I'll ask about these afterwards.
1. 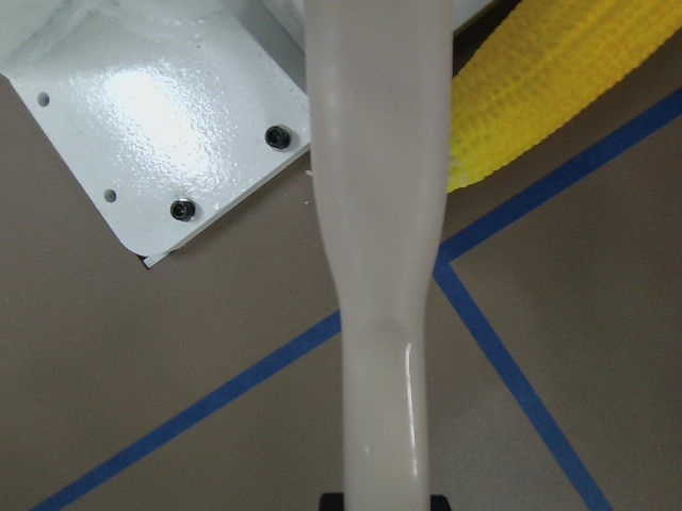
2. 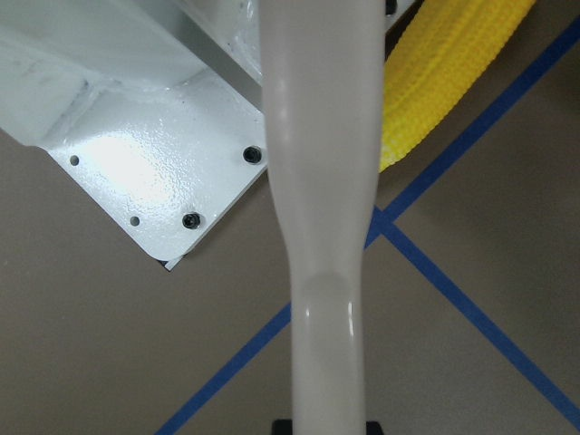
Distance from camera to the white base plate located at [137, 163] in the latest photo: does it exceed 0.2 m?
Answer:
yes
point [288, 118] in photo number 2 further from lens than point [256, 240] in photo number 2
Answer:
no
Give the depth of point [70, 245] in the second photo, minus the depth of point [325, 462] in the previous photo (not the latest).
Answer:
0.048 m
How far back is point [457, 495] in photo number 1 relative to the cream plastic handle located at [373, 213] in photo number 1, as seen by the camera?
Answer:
~0.134 m
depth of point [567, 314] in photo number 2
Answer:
~0.262 m
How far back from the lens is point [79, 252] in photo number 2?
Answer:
~0.312 m
